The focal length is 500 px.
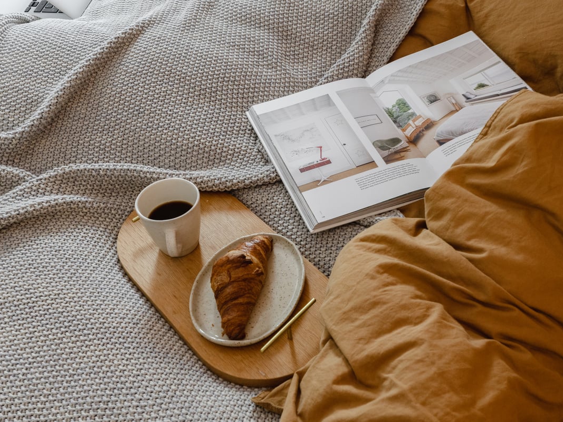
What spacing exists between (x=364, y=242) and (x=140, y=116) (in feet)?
1.48

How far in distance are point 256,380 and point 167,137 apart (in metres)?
0.43

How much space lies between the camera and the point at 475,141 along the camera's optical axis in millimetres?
646

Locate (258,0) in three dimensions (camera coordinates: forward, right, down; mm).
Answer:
(964, -44, -407)

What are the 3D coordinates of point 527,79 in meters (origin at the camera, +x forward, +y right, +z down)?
(0.84, 0.42, -0.23)

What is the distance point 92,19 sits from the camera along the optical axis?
3.42ft

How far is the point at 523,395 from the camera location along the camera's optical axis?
466mm

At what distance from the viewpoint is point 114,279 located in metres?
0.70

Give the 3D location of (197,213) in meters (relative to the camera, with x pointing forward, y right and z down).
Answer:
(0.66, -0.11, 0.00)

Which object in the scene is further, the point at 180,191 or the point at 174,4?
the point at 174,4

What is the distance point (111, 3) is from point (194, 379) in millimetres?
848

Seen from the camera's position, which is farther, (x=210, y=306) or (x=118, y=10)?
(x=118, y=10)

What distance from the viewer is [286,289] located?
66 cm

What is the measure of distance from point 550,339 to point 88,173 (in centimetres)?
67

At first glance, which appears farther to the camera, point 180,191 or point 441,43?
point 441,43

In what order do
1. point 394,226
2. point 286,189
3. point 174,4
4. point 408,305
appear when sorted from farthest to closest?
point 174,4
point 286,189
point 394,226
point 408,305

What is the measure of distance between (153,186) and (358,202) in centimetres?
29

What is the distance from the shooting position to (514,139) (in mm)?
561

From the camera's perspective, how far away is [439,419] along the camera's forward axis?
1.43 ft

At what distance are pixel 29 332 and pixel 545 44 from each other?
2.85 feet

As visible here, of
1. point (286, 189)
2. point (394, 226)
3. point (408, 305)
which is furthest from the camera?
point (286, 189)

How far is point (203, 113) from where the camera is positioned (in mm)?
848

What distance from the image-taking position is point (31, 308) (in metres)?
0.63
